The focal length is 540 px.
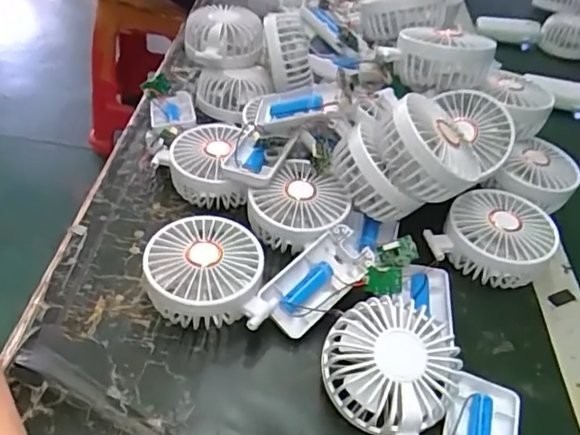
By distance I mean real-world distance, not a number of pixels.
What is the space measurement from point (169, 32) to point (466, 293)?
124.7cm

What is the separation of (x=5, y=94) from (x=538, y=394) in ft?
6.809

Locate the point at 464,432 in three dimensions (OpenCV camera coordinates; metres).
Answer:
(0.112, 0.138, 0.352)

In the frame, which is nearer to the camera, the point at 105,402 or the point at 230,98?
the point at 105,402

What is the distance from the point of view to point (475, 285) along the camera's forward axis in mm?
462

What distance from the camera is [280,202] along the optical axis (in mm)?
460

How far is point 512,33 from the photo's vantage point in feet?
2.825

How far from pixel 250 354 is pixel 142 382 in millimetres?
78

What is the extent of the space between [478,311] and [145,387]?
0.267 m

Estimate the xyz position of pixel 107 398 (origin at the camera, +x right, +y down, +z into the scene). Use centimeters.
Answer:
(-12.0, 11.9, 34.9)

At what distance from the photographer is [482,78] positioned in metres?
0.508

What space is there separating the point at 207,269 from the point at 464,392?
19.6cm

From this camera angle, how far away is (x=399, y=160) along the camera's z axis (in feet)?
1.385

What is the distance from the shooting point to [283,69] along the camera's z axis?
22.84 inches

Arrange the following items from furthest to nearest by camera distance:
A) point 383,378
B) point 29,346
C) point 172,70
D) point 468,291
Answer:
point 172,70 > point 468,291 > point 29,346 > point 383,378

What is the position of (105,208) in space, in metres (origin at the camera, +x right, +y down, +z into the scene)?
(-0.168, -0.008, 0.484)

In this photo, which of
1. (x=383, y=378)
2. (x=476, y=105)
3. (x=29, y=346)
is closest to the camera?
(x=383, y=378)

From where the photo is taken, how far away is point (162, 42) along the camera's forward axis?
5.798 ft

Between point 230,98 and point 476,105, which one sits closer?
point 476,105

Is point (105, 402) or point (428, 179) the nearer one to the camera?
point (105, 402)

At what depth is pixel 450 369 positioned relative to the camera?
347 mm

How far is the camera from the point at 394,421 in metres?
0.335
